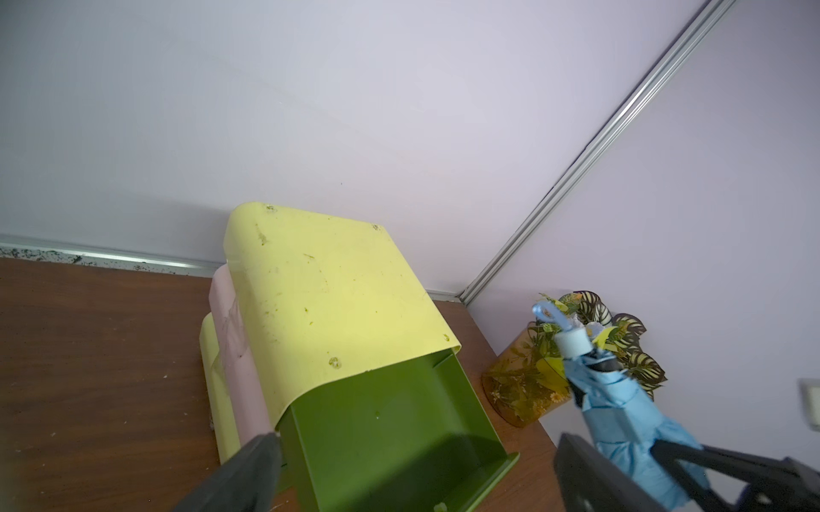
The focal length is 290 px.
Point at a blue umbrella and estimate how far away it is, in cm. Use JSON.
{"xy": [625, 420], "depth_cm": 26.6}
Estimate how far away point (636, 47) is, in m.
0.566
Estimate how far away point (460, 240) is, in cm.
75.6
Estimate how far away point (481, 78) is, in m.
0.477
